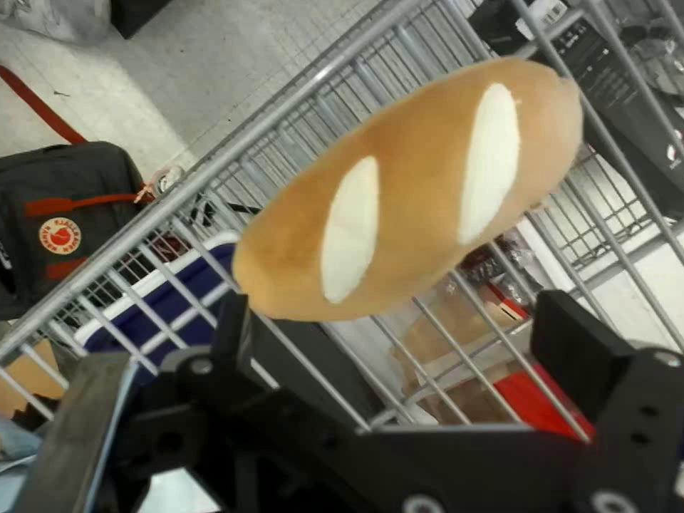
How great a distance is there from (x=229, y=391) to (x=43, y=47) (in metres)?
1.008

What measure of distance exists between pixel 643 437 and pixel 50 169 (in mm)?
942

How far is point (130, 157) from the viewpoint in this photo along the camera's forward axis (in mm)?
952

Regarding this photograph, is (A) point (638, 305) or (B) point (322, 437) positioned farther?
(A) point (638, 305)

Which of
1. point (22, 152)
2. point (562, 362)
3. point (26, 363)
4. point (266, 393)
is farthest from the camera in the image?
point (22, 152)

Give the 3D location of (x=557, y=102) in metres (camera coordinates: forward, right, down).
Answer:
(0.188, 0.074, -0.053)

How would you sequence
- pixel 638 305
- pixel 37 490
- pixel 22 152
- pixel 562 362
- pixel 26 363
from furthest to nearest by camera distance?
1. pixel 638 305
2. pixel 22 152
3. pixel 26 363
4. pixel 562 362
5. pixel 37 490

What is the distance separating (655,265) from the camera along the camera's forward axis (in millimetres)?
1074

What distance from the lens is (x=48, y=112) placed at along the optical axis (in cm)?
91.4

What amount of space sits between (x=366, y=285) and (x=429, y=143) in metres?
0.058

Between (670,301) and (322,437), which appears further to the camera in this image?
(670,301)

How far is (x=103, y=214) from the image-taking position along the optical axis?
0.897 meters

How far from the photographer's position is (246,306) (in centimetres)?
14.7

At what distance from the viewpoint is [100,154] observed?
2.923 feet

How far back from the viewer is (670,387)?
10.8 cm

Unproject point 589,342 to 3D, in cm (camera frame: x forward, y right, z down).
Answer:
(13.6, 6.2, 2.2)

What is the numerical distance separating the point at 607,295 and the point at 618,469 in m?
1.119

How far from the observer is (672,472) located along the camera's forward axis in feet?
0.259

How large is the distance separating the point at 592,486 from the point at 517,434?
2.3 cm

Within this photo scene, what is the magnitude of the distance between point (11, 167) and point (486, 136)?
2.909 feet

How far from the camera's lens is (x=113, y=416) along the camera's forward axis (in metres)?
0.096

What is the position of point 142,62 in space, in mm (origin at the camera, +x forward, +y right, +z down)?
(902, -353, -344)
